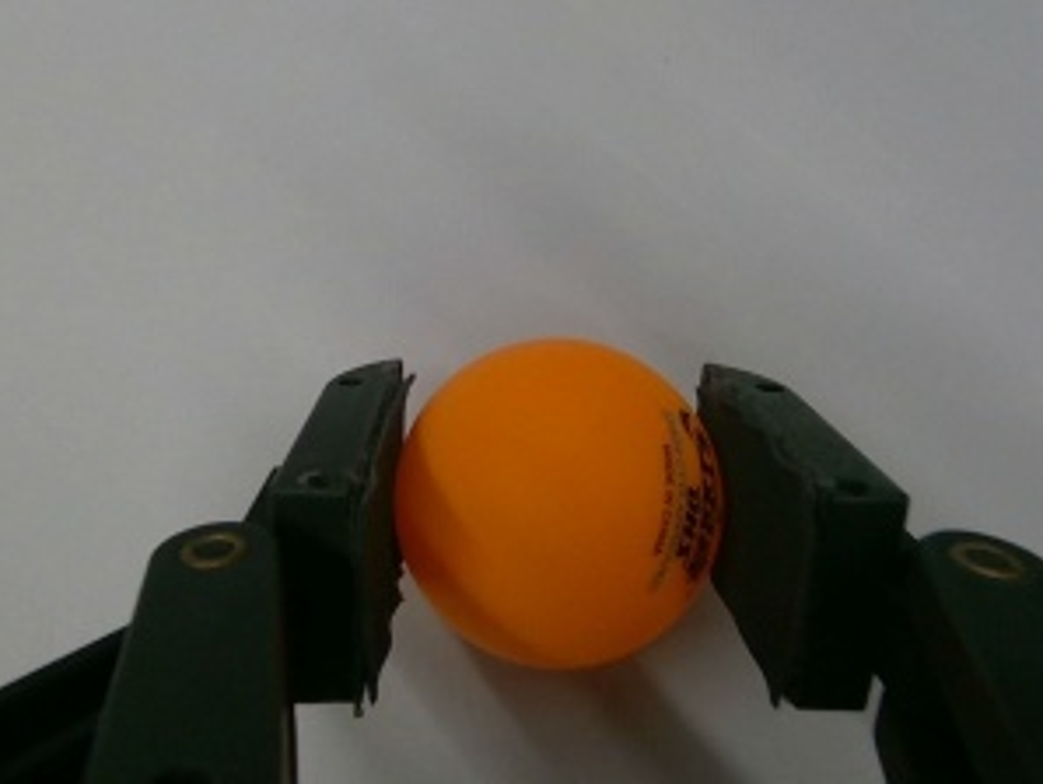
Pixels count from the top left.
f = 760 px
To grasp the orange ball at 561,488, the gripper must open about 0.031 metres.
